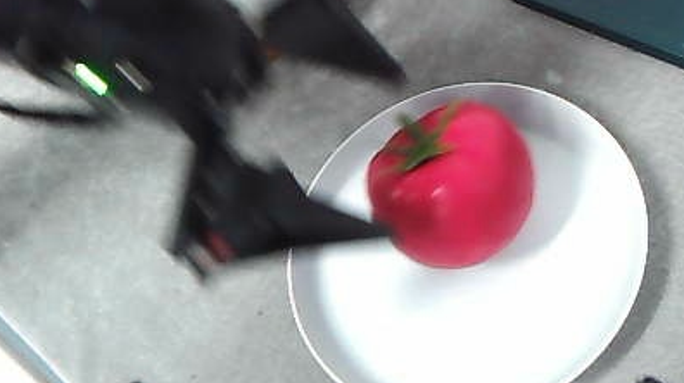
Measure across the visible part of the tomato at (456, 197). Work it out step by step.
Actual size ≈ 7.2 cm
Edge pixels: (426, 115), (480, 262)
Size in the image = sqrt((480 - 426)^2 + (262 - 115)^2) = 157 px
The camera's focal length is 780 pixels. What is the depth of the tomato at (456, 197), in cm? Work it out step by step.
Depth = focal length * actual size / size in the image = 780 * 7.2 / 157 = 35.8 cm
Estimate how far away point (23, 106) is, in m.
0.58
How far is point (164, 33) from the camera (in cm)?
26.4
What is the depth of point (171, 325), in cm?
44.9
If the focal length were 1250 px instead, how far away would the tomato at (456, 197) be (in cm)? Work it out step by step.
Depth = focal length * actual size / size in the image = 1250 * 7.2 / 157 = 57.3 cm
